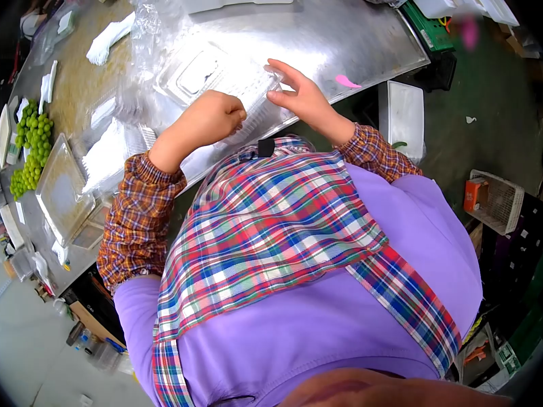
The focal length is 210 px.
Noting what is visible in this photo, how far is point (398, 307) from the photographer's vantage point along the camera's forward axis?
12.2 centimetres

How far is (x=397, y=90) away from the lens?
0.807 metres

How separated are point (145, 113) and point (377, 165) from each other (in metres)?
0.529

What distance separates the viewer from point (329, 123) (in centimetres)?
29.8

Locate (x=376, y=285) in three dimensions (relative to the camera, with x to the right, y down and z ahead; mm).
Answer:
(82, 63, 137)

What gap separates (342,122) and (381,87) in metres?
0.873

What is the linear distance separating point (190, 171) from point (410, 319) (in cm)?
49.9

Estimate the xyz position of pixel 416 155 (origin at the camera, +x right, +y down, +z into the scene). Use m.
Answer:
(0.773, -0.257, 0.885)

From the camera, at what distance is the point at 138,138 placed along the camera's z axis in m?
0.369

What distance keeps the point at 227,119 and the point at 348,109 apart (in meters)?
1.066

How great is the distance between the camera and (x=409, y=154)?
88.5cm

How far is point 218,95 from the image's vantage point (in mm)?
244

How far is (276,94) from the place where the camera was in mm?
293

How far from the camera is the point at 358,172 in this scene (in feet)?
0.715

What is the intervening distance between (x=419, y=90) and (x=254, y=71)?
992 mm

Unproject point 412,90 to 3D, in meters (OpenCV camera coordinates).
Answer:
(0.744, -0.590, 0.779)

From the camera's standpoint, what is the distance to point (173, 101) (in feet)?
1.334
